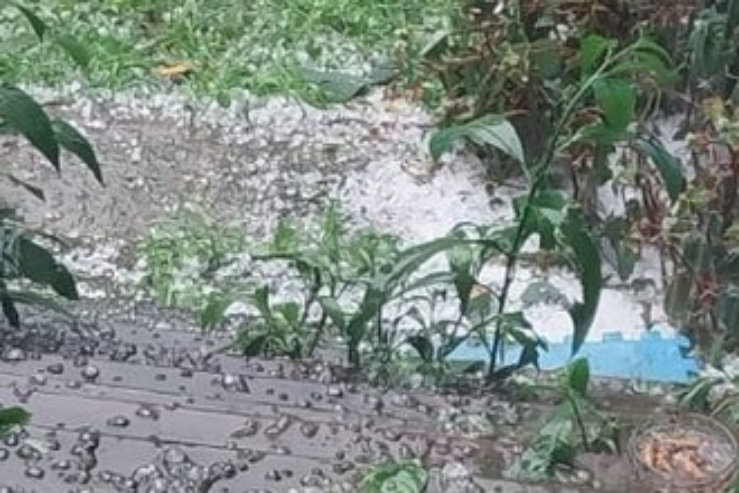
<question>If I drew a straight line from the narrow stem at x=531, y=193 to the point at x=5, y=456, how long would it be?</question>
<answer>About 0.80 m.</answer>
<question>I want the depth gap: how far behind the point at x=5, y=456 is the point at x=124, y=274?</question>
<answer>About 1.84 m.</answer>
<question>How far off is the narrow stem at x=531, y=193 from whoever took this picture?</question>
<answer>About 2.79 m.</answer>
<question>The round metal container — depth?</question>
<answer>About 2.38 m.</answer>
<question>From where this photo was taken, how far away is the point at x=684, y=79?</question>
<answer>About 3.92 m.</answer>
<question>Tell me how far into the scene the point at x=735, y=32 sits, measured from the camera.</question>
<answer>About 3.71 m.</answer>
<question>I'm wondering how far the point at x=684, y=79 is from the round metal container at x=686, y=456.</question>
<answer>About 1.64 m.</answer>
